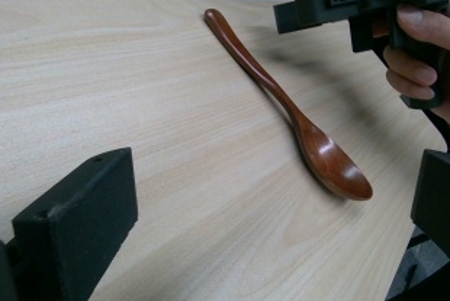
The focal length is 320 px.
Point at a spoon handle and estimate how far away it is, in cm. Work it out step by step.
Position in the image: (215, 21)
Opposite edges: (206, 10), (297, 122)
Apparent size = √((297 - 206)² + (122 - 10)²) = 144 px
True size ≈ 11.0 cm
Distance = focal length × true size / apparent size = 320 × 11.0 / 144 = 24.4 cm
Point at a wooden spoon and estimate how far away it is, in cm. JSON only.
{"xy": [336, 170], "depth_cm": 21.1}
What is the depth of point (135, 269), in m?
0.12
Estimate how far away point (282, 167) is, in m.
0.20
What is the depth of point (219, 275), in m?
0.14
